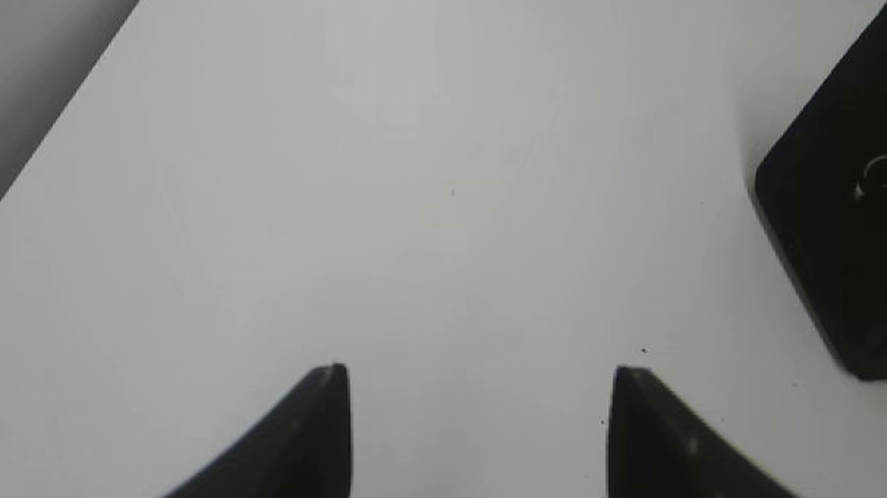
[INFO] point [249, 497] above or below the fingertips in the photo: Below.
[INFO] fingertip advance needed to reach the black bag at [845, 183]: 27.3 centimeters.
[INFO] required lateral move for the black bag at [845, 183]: Right.
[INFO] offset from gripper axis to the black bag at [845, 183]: Right by 19.9 centimeters, down by 4.6 centimeters.
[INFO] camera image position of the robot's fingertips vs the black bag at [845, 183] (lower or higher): Lower.
